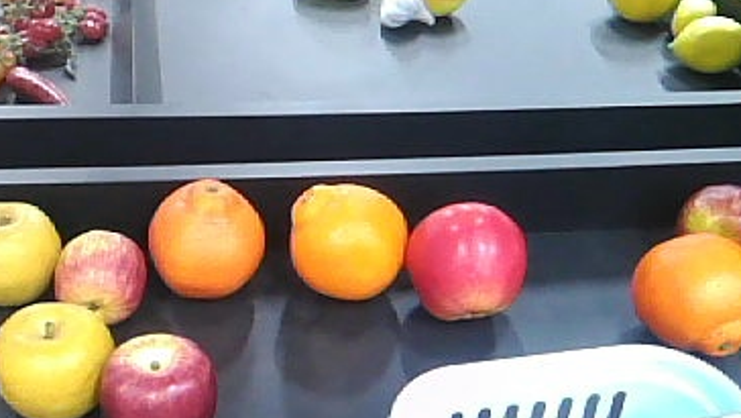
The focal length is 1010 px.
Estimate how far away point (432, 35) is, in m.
1.209
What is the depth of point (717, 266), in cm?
74.5
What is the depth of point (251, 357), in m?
0.760
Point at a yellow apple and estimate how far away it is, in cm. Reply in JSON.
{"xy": [7, 245], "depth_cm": 74.4}
